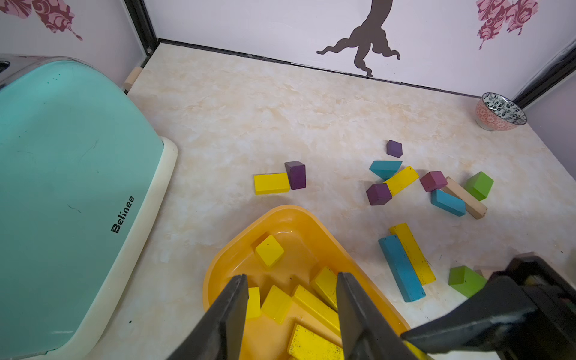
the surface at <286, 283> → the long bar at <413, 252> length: 0.214m.
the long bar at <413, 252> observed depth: 0.333m.
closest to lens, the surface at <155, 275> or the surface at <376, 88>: The surface at <155, 275>.
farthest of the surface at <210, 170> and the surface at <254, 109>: The surface at <254, 109>.
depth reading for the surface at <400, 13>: 0.525m.
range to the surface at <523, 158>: 0.535m.
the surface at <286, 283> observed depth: 0.288m.
